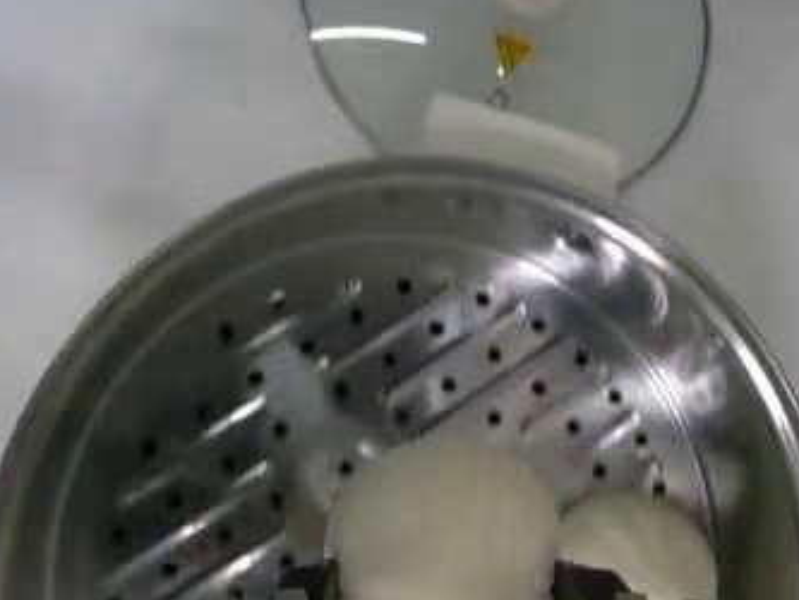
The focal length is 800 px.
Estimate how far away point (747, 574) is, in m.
0.331
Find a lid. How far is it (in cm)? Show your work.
Position in the image: (553, 34)
Opposite edges: (322, 66), (704, 66)
Size in the image = 704 - 322 = 382 px
Real size ≈ 27.0 cm
Distance from the camera = focal length * real size / size in the image = 800 * 27.0 / 382 = 56.5 cm
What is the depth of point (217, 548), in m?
0.313
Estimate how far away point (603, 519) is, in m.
0.322
